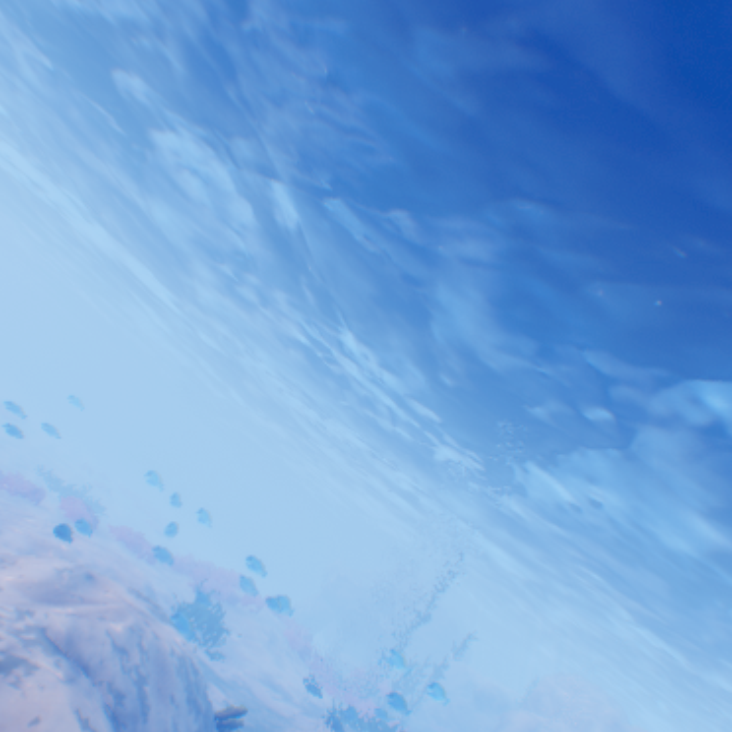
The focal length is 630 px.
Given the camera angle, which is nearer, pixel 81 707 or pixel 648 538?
pixel 81 707

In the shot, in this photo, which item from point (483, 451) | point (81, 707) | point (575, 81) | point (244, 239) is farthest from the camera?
point (483, 451)

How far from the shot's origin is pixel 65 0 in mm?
16836

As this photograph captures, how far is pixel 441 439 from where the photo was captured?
85.1 feet

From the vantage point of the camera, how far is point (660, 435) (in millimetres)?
14992

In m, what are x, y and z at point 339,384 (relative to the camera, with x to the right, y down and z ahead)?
(-1.34, 1.03, 29.30)

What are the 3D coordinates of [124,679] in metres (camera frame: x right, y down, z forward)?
(-3.22, 4.19, 7.68)

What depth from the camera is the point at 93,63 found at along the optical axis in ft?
61.6

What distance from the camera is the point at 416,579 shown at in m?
48.4

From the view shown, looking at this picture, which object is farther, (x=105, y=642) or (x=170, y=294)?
(x=170, y=294)

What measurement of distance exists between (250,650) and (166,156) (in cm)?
1792

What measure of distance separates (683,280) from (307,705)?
55.5ft

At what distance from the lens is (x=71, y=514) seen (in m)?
22.8

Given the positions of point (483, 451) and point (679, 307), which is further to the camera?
point (483, 451)

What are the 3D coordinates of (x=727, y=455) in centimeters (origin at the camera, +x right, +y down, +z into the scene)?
(761, 201, 1391)

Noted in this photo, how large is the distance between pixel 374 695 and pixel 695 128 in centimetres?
2998

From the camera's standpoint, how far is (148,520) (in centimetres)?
4663

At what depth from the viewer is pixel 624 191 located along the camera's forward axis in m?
10.2

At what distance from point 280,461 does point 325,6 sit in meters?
66.1

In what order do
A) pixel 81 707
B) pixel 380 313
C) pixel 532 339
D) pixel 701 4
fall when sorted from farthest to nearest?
1. pixel 380 313
2. pixel 532 339
3. pixel 701 4
4. pixel 81 707

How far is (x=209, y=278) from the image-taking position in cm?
2907

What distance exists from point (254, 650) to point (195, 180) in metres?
17.4

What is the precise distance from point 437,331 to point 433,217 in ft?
15.7
